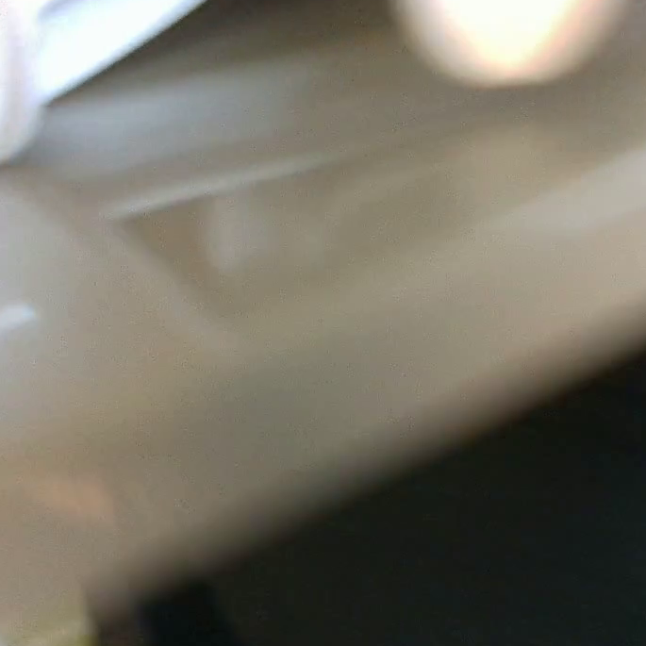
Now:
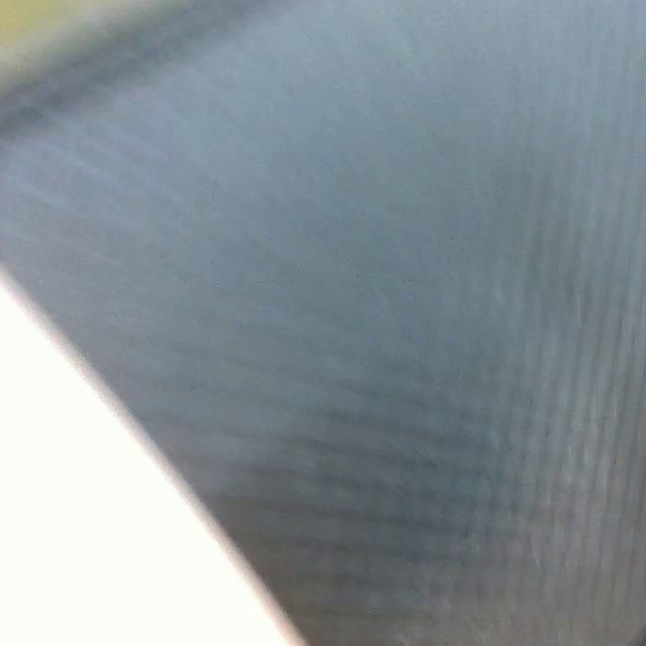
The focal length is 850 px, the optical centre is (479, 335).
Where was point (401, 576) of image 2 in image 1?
out of view
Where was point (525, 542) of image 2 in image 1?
out of view
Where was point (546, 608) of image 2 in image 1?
out of view
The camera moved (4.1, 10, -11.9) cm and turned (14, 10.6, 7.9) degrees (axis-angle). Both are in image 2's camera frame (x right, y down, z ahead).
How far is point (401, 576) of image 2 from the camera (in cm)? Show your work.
In image 1: out of view, so can't triangulate
Depth ≈ 31.9 cm
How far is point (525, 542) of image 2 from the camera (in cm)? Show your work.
In image 1: out of view, so can't triangulate
Depth ≈ 35.2 cm
